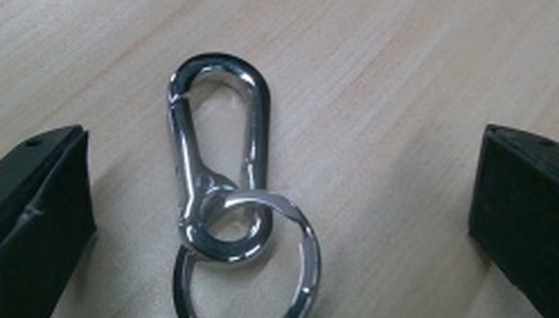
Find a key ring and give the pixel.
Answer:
(228,199)

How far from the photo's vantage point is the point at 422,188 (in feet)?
0.363

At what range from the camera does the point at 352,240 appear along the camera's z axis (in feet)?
0.342

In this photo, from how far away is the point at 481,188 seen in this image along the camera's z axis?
90mm

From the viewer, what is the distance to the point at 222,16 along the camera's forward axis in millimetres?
125

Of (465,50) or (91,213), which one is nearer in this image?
(91,213)

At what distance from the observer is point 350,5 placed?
0.429 ft

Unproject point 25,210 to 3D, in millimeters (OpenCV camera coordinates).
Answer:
(-36, 7, 67)

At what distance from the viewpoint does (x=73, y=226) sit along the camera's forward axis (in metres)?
0.080

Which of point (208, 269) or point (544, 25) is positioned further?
point (544, 25)

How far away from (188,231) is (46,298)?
0.030 metres

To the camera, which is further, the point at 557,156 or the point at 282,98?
the point at 282,98

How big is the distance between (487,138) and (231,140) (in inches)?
2.06

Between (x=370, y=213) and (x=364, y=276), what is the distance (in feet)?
0.044

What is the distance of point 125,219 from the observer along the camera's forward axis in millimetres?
101

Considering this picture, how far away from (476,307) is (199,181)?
0.060 meters

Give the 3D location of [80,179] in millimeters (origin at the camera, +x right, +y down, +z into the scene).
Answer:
(-35, 4, 83)

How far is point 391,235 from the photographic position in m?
0.105
